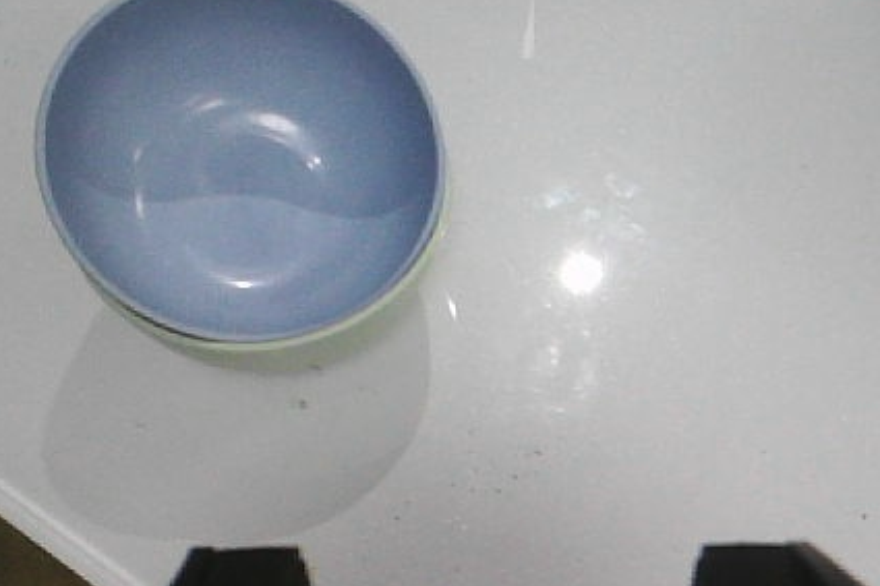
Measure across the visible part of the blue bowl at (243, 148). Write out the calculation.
Actual size ≈ 13.4 cm
Edges: (38, 157), (442, 157)
Size in pixels = 442 - 38 = 404 px
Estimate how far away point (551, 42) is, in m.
0.477
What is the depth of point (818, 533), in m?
0.366
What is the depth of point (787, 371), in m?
0.397
